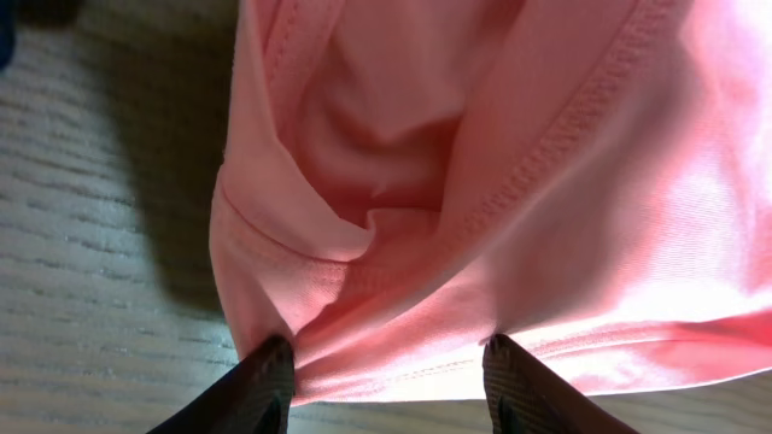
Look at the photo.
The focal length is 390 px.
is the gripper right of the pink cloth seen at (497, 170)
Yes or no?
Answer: No.
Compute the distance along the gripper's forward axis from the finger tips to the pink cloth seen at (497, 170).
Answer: Approximately 0.005 meters.
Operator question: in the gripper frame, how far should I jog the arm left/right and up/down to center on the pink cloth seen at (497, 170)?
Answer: 0.023 meters right, 0.046 meters up.
